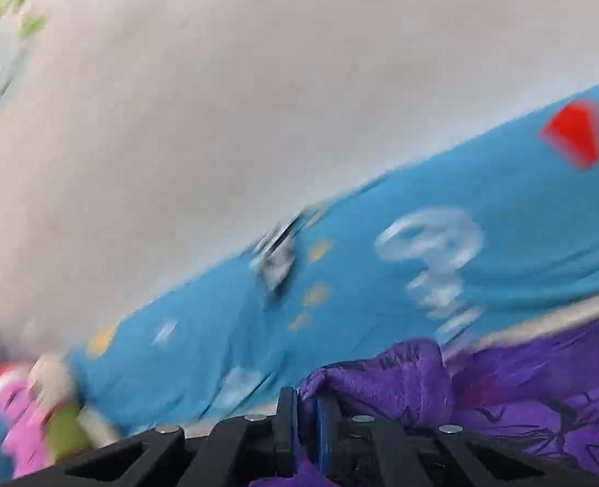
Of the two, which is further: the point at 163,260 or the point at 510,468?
the point at 163,260

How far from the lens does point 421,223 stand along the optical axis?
1.208 feet

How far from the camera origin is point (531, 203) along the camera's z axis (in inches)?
12.62

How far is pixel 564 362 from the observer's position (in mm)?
246

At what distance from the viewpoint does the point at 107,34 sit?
0.494 m

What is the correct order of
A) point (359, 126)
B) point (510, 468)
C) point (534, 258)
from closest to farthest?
1. point (510, 468)
2. point (534, 258)
3. point (359, 126)

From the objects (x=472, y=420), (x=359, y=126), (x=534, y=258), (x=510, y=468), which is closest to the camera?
(x=510, y=468)

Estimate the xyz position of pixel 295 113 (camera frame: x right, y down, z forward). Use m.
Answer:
(-0.005, -0.155, 0.467)

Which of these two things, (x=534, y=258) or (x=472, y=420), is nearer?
(x=472, y=420)

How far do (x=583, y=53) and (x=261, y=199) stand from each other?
1.419 ft

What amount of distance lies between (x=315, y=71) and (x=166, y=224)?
12.20 inches

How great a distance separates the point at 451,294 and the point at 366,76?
252mm

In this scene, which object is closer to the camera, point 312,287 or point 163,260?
point 312,287

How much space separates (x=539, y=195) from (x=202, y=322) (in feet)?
1.332

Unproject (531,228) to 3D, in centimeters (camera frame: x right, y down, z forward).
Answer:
(20.6, -2.0, 32.3)

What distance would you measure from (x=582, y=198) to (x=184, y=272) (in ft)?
1.749

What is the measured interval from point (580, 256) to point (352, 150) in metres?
0.271

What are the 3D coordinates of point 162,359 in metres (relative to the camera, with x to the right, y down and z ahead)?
(-0.195, 0.159, 0.538)

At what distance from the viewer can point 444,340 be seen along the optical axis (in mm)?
369

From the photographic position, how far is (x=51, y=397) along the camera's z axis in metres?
0.568

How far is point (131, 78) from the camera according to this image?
513mm

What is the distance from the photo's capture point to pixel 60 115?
1.879 ft

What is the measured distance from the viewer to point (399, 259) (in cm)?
37.9
